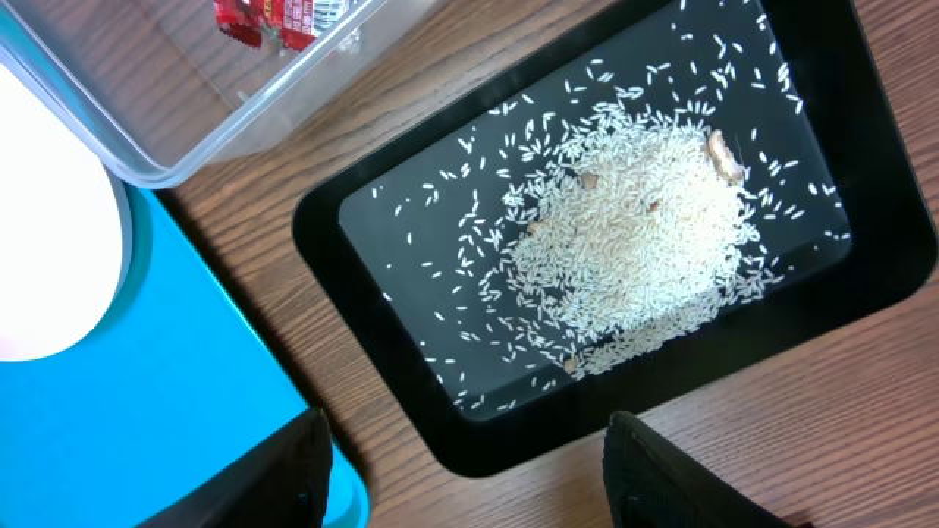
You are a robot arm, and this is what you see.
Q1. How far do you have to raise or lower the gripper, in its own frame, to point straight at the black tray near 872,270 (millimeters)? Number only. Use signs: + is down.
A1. 38

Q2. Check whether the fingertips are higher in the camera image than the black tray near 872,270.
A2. Nope.

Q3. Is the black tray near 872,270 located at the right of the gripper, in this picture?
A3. Yep.

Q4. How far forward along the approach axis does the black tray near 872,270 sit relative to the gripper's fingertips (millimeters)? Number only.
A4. 159

